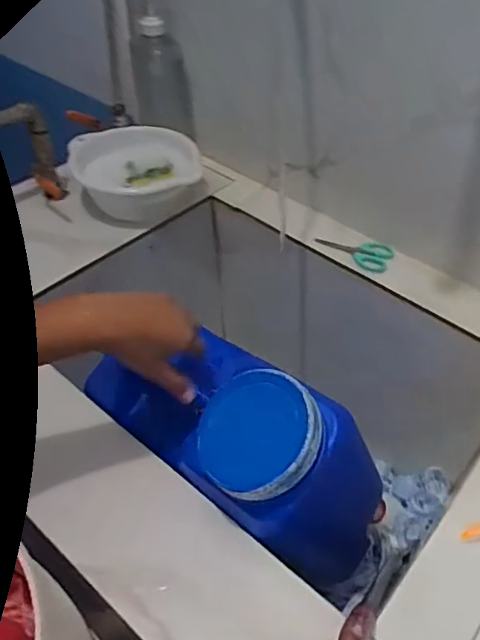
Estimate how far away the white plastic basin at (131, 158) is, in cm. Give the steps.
Opposite edges: (69, 172), (203, 172)
Real size ≈ 22.5 cm
Size in the image = 203 − 69 = 134 px
Focal length ≈ 560 px
Depth = focal length × real size / size in the image = 560 × 22.5 / 134 = 94.0 cm
